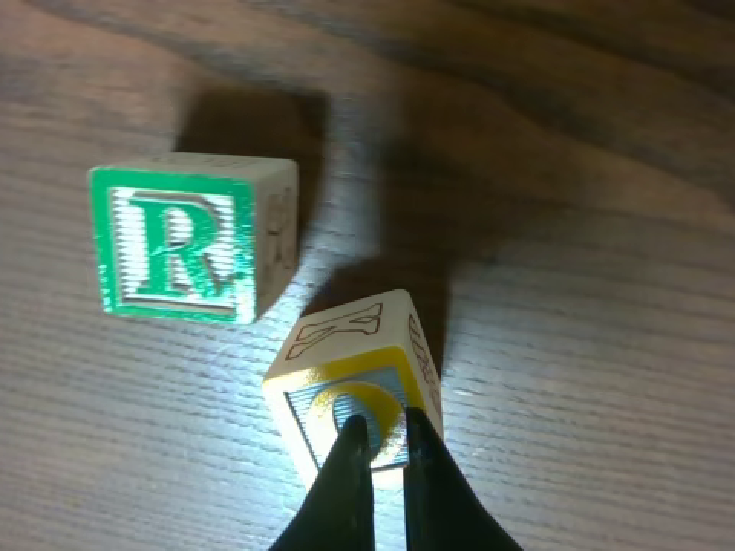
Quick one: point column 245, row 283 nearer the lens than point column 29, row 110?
Yep
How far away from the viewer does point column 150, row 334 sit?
5.1 inches
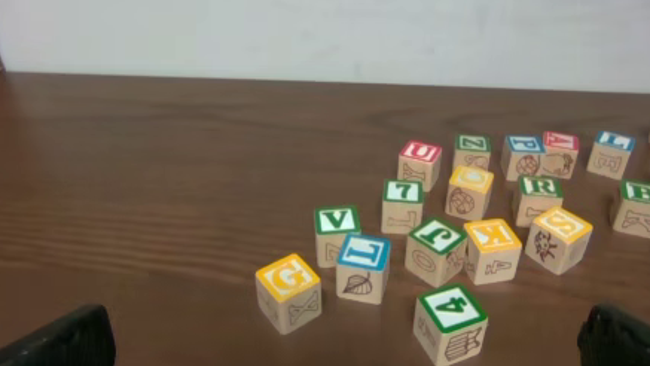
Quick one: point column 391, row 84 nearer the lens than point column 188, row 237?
Nope
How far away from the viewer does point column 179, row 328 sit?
12.0 inches
